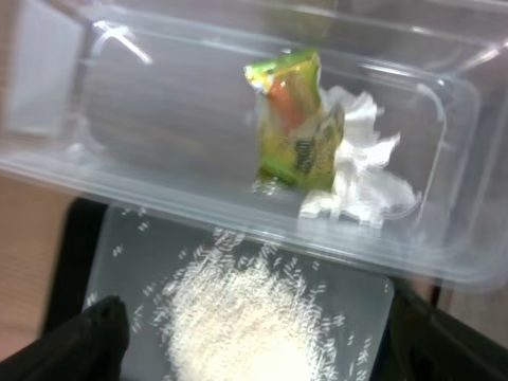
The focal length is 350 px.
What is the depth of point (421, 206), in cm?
25.6
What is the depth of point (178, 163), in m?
0.284
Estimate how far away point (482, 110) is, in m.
0.243
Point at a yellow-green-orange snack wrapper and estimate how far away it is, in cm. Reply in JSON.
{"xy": [300, 132], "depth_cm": 24.0}
